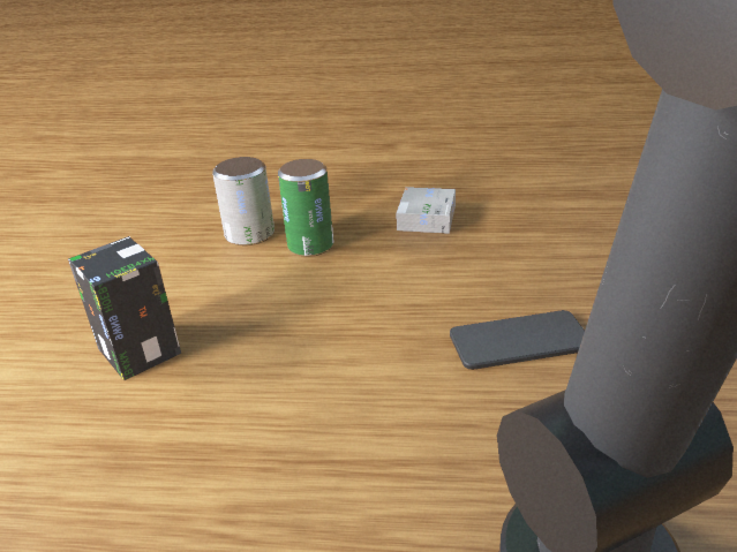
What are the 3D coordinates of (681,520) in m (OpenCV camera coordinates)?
(0.260, 0.204, 0.576)

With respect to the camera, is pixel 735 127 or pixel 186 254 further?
pixel 186 254

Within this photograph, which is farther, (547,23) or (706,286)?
(547,23)

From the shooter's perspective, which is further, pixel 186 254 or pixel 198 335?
pixel 186 254

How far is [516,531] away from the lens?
53.5 centimetres

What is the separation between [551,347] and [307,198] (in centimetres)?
36.8

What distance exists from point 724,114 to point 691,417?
184 millimetres

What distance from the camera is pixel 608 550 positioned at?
0.424 metres

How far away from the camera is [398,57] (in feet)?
5.826

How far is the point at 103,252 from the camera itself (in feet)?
2.458

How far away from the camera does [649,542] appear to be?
0.472 meters

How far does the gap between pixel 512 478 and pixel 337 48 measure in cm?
159.4

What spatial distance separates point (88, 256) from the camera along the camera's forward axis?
744 mm

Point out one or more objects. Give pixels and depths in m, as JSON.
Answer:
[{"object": "can", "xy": [243, 201], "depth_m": 0.956}, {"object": "box", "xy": [426, 210], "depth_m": 0.999}, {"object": "phone", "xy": [517, 339], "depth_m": 0.775}]

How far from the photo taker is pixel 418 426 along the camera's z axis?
681 millimetres

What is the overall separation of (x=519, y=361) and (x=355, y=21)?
64.85 inches

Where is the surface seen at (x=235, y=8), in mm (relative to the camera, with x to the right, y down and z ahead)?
(-457, -921, 2379)

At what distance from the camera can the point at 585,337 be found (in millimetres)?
401
